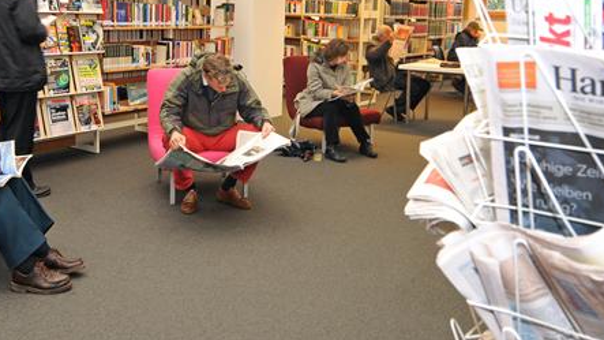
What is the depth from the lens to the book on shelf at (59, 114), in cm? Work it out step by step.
Edge pixels: (54, 97), (60, 136)
True span across the view ≈ 32.8 cm
Span in the image = √((60 − 54)² + (136 − 97)²) = 39 px
Focal length ≈ 600 px
Distance from the camera = focal length × true span / span in the image = 600 × 32.8 / 39 = 504.6 cm
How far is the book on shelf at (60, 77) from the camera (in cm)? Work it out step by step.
Edge pixels: (58, 57), (58, 94)
True span across the view ≈ 30.8 cm
Span in the image = 94 − 57 = 37 px
Distance from the camera = focal length × true span / span in the image = 600 × 30.8 / 37 = 499.5 cm
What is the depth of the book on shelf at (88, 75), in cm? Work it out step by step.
Edge pixels: (87, 55), (87, 92)
True span across the view ≈ 31.8 cm
Span in the image = 92 − 55 = 37 px
Distance from the camera = focal length × true span / span in the image = 600 × 31.8 / 37 = 515.7 cm
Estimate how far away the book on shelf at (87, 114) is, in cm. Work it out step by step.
Edge pixels: (87, 93), (87, 130)
True span across the view ≈ 31.5 cm
Span in the image = 130 − 93 = 37 px
Distance from the camera = focal length × true span / span in the image = 600 × 31.5 / 37 = 510.8 cm
